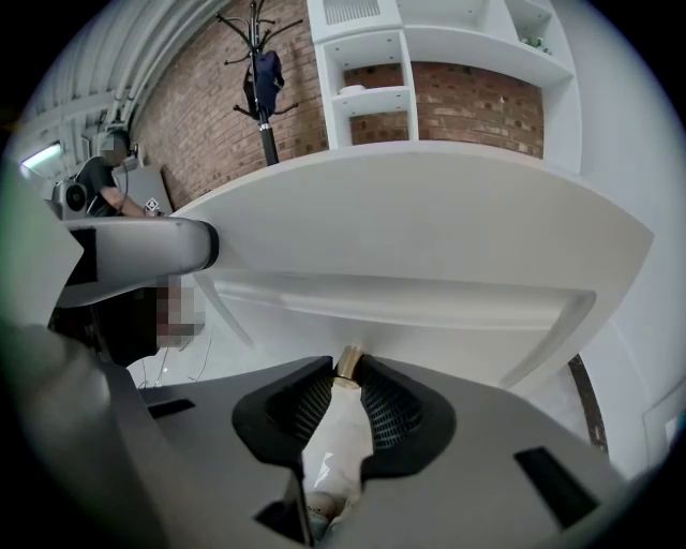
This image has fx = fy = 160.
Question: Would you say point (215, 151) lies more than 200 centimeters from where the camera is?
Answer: No

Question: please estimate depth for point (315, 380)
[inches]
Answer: That's 3.3 inches.

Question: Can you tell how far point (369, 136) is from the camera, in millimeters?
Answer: Looks like 650 millimeters.

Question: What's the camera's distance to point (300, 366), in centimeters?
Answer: Roughly 8.6 centimeters.

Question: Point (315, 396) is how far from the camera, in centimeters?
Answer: I'd estimate 8.3 centimeters.

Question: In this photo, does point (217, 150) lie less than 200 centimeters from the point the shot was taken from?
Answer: Yes

